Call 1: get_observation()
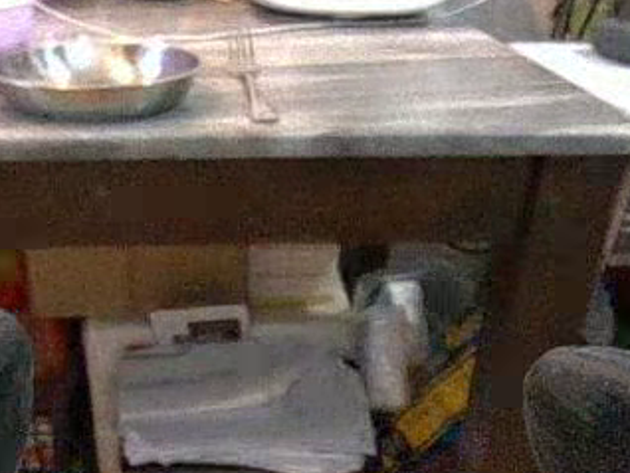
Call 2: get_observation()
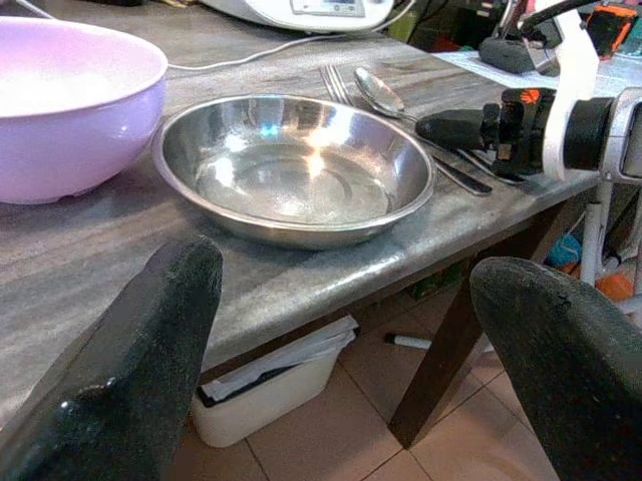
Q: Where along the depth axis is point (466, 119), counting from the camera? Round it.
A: 0.31 m
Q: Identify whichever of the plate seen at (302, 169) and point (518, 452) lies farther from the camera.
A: Point (518, 452)
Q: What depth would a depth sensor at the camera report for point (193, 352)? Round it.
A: 0.08 m
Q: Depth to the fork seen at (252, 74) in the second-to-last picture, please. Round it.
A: 0.68 m
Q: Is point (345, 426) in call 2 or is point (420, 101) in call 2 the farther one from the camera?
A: Point (345, 426) in call 2
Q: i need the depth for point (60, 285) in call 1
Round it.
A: 1.10 m
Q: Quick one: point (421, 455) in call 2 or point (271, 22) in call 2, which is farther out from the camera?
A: Point (421, 455) in call 2
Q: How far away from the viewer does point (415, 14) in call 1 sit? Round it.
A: 0.93 m
